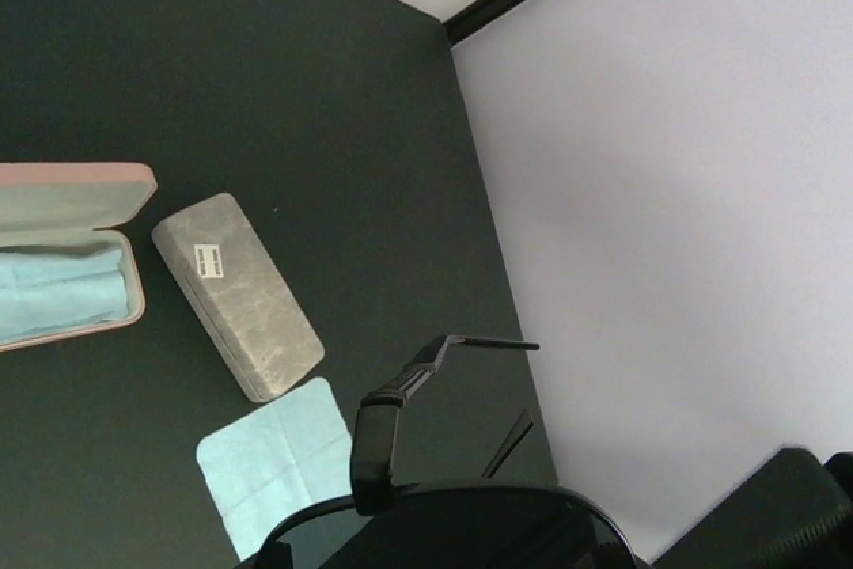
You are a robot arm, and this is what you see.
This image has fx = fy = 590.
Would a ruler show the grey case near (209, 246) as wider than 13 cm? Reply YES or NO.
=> NO.
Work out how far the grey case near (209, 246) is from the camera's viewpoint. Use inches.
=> 17.6 in.
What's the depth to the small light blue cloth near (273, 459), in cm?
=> 47.3 cm.
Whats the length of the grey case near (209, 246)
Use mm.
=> 159 mm.
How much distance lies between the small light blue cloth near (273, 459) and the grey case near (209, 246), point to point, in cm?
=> 17.8 cm.
